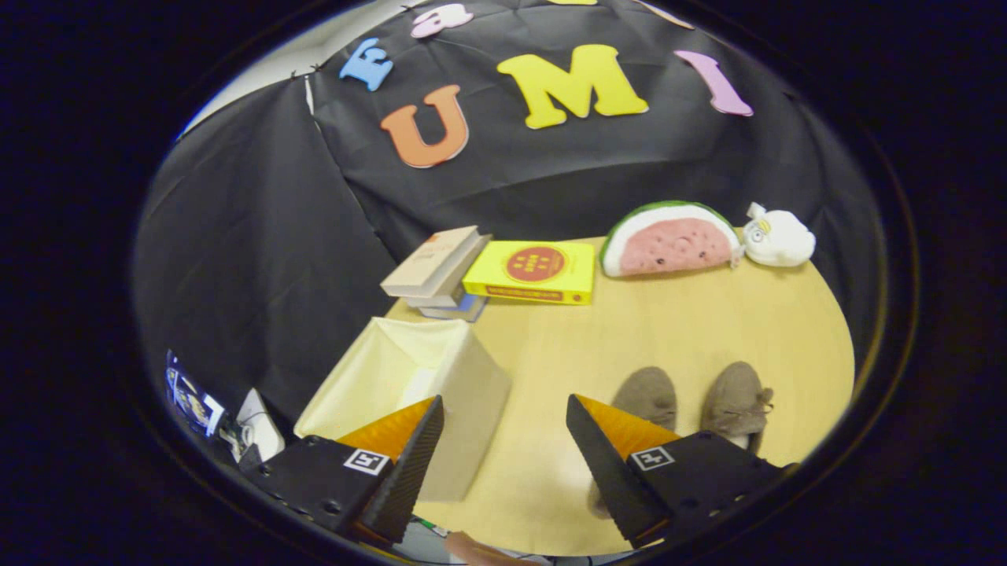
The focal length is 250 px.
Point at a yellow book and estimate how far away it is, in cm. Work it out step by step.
Pixel: (535, 271)
Endpoints: (472, 264), (593, 275)
Size in pixels = sqrt((593 - 472)^2 + (275 - 264)^2) = 121 px
Real size: about 26.8 cm
Depth = focal length * real size / size in pixels = 250 * 26.8 / 121 = 55.4 cm
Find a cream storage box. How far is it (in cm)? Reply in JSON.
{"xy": [440, 369], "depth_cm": 24.7}
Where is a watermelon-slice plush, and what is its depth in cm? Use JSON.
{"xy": [669, 239], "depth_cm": 40.4}
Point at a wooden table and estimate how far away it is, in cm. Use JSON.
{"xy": [628, 329], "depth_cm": 39.3}
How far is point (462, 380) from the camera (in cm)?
26.5
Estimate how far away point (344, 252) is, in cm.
91.2
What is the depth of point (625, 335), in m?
0.387
